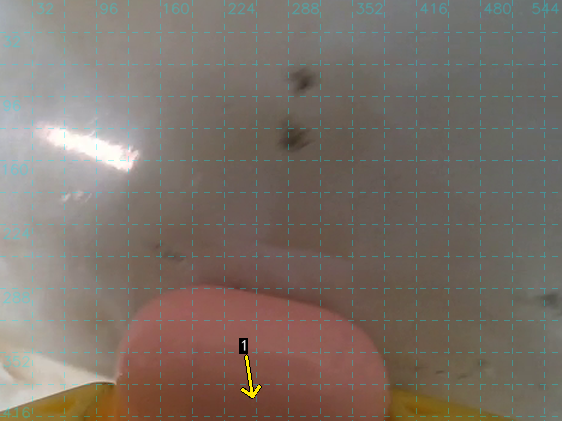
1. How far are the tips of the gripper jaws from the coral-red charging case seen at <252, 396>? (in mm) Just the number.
20
